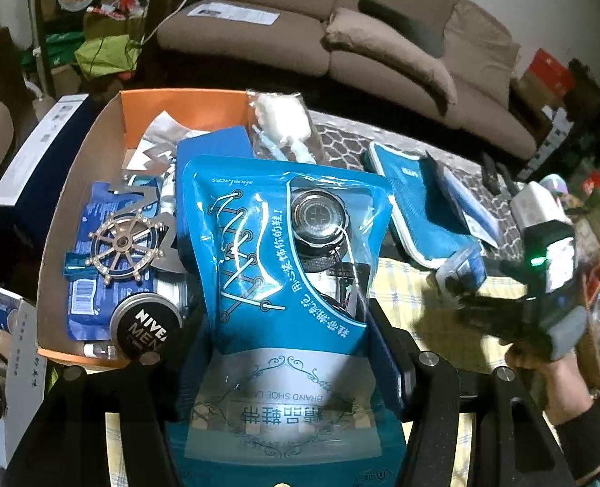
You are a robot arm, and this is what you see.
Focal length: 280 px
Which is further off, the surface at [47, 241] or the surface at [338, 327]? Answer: The surface at [47, 241].
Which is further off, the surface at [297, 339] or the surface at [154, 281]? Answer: The surface at [154, 281].
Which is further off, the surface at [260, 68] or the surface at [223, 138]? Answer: The surface at [260, 68].
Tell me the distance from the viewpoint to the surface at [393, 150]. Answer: 444 millimetres.
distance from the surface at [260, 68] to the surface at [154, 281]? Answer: 867 millimetres.
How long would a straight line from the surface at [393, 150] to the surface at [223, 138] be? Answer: 304 millimetres.
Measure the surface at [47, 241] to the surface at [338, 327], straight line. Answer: 208 millimetres.
